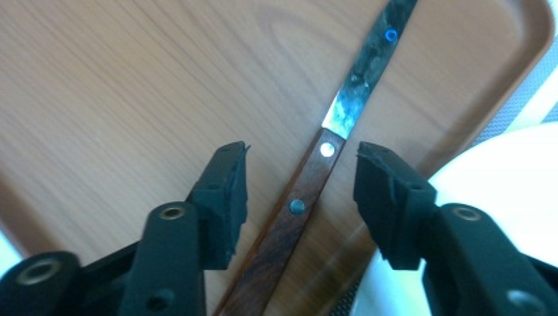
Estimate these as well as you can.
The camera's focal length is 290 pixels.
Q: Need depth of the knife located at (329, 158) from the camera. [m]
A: It's roughly 0.119 m from the lens.
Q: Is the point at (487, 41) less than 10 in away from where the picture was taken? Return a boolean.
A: true
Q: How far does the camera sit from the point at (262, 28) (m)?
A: Roughly 0.144 m.
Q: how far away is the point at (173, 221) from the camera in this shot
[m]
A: Approximately 0.065 m.
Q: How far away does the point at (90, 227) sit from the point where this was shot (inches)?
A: Maybe 4.5 in.
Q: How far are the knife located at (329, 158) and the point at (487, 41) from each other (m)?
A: 0.119 m
